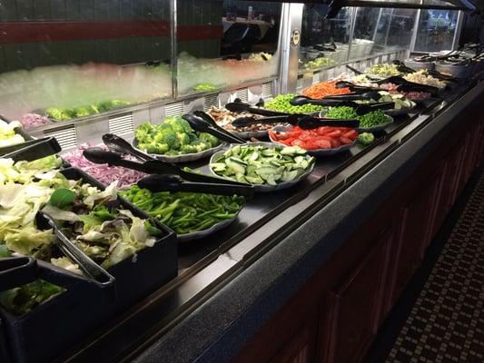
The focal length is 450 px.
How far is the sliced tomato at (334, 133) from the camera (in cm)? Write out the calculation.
Edges: (326, 135), (341, 132)
True span ≈ 6.9 cm
Span in pixels = √((341 - 326)² + (135 - 132)²) = 15 px
Depth = focal length × true span / span in pixels = 450 × 6.9 / 15 = 207.0 cm
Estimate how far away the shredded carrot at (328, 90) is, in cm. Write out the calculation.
Edges: (302, 95), (346, 87)
True span ≈ 30.6 cm
Span in pixels = √((346 - 302)² + (95 - 87)²) = 45 px
Depth = focal length × true span / span in pixels = 450 × 30.6 / 45 = 306.0 cm
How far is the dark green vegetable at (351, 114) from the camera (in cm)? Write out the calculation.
Edges: (321, 114), (390, 121)
True span ≈ 36.8 cm
Span in pixels = √((390 - 321)² + (121 - 114)²) = 69 px
Depth = focal length × true span / span in pixels = 450 × 36.8 / 69 = 240.0 cm
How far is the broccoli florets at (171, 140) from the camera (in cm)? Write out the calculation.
Edges: (161, 140), (179, 140)
True span ≈ 6.8 cm
Span in pixels = 179 - 161 = 18 px
Depth = focal length × true span / span in pixels = 450 × 6.8 / 18 = 170.0 cm
